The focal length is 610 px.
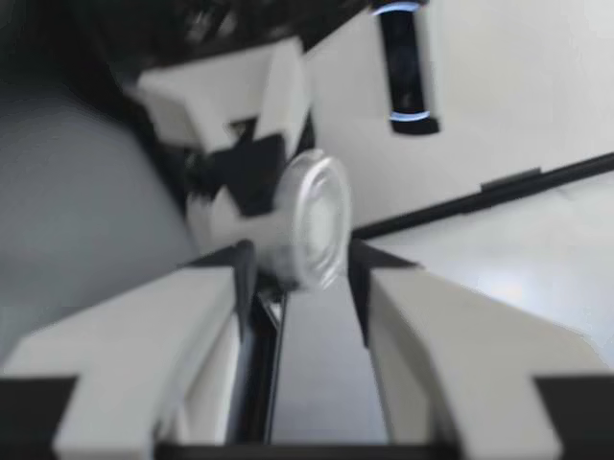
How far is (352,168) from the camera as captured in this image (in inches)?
33.65

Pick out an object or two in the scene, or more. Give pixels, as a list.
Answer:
- lid [318,218]
